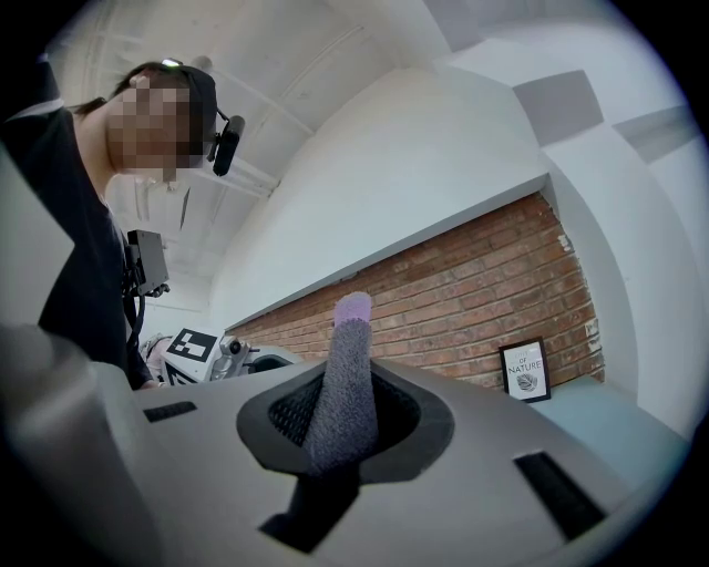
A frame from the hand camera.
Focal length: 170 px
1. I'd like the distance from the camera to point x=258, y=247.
1.655 m.
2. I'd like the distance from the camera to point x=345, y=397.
0.066 m.
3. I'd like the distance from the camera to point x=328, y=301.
1.017 m.
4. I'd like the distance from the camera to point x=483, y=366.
0.459 m.
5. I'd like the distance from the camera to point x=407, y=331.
0.676 m.
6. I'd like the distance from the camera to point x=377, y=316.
0.784 m.
